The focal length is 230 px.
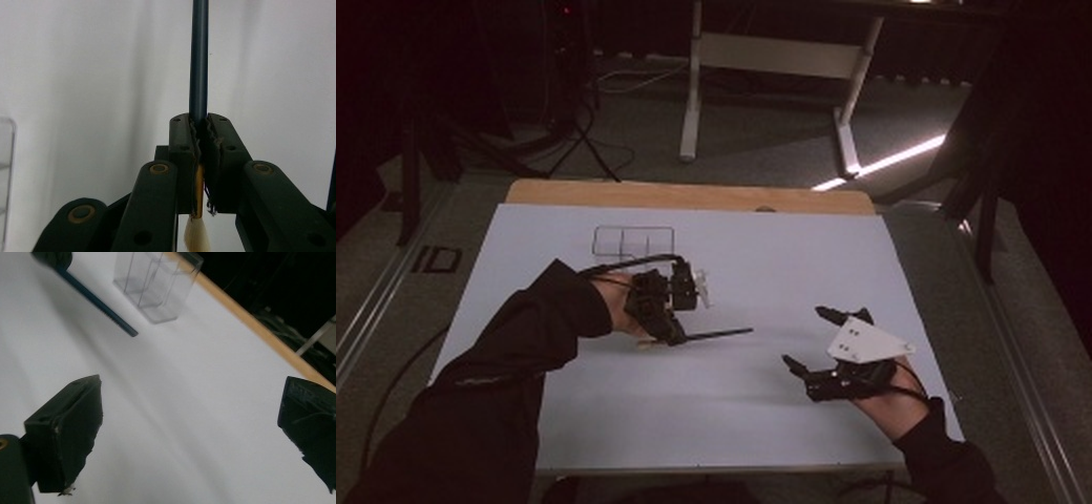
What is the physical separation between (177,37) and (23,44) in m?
0.139

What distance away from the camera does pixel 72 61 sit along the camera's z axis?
0.208m

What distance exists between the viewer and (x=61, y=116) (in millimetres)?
210

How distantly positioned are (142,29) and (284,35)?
5.05 inches

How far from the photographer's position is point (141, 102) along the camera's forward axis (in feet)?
0.680

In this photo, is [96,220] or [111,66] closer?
[96,220]

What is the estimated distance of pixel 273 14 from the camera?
20.2cm

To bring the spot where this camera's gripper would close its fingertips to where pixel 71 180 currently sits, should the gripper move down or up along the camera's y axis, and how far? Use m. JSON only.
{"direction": "down", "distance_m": 0.043}

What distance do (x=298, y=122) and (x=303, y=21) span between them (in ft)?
0.301

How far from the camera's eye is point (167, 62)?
205 millimetres

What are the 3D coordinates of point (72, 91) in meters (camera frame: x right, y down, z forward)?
(-0.087, -0.031, 0.209)

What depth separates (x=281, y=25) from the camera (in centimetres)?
20.2

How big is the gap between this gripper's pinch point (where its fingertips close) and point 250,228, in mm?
52

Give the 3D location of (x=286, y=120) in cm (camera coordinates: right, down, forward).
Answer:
(10.8, -0.5, 20.5)

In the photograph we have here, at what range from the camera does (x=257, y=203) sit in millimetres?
59

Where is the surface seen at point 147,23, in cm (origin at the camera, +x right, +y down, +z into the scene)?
(-1.8, -9.2, 20.5)

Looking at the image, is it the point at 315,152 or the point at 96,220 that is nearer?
the point at 96,220

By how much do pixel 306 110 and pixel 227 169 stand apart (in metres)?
0.170

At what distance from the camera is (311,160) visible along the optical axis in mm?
205

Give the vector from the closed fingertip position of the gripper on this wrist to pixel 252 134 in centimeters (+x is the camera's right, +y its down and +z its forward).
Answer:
(6.4, 0.1, 9.3)

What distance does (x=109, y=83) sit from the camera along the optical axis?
208 mm

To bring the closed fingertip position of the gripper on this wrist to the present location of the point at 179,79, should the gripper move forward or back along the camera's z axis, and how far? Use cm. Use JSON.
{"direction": "forward", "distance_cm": 9.3}

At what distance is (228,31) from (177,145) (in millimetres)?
163

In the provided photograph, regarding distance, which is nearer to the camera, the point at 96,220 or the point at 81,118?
the point at 96,220
